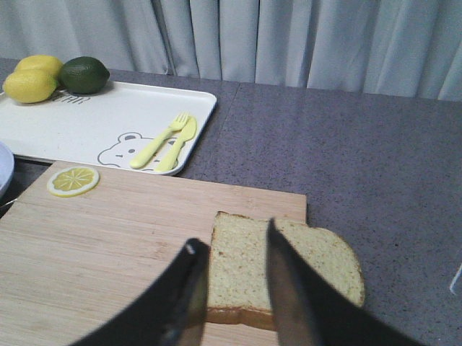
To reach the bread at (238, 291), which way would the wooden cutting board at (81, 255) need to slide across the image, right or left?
Right
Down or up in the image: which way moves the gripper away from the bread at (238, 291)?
Up
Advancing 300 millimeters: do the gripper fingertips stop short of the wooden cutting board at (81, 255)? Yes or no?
No
